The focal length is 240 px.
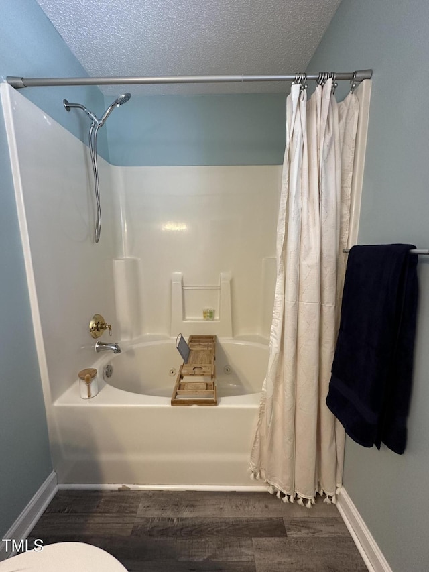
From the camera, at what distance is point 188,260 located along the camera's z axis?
6.75 ft

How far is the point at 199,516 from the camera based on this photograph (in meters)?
1.12

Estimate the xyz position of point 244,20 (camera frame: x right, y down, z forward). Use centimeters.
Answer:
(16, -136, 124)

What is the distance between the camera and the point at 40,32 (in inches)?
46.2

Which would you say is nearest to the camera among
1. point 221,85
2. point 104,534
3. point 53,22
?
point 104,534

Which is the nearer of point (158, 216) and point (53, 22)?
point (53, 22)

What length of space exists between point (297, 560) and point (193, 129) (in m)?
2.56

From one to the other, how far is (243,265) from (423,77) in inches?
57.5

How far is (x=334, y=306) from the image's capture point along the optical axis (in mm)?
1042

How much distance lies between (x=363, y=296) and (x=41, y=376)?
4.80ft

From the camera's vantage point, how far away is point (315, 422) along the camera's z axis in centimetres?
108

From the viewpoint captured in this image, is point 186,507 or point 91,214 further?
point 91,214

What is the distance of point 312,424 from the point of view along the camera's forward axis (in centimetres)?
108

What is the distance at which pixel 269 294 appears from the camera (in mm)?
1956

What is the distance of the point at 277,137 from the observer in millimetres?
1938

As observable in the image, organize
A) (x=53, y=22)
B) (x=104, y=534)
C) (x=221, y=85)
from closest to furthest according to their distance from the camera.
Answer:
(x=104, y=534), (x=53, y=22), (x=221, y=85)

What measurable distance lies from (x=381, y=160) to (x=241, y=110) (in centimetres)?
141

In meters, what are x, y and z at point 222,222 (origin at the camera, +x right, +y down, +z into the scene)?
(0.06, -0.53, 2.01)

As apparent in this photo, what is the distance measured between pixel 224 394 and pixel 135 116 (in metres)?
2.30

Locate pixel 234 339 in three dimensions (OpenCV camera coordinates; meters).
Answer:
(0.17, 0.45, 2.03)

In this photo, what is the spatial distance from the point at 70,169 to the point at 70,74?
59 cm

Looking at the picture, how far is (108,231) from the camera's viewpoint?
74.2 inches
